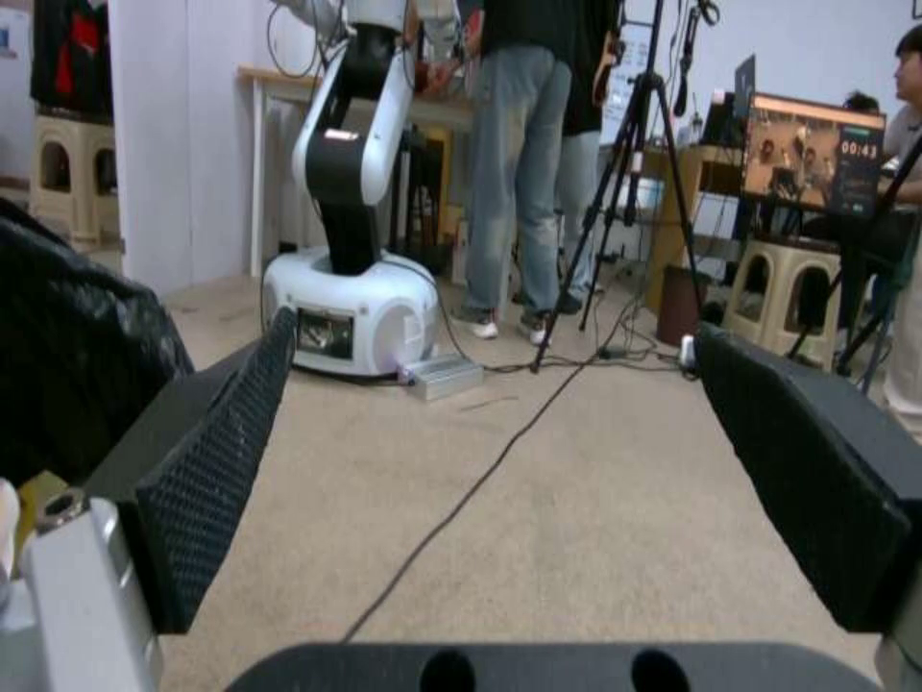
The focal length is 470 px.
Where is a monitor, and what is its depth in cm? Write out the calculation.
Position in the image: (812, 155)
Edges: (745, 144), (880, 168)
Size in the image = √((880 − 745)² + (168 − 144)²) = 137 px
True size ≈ 51.2 cm
Distance = focal length × true size ÷ size in the image = 470 × 51.2 ÷ 137 = 175.6 cm
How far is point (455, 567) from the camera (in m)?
0.785
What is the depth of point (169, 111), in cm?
169.3
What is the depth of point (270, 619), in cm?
66.2
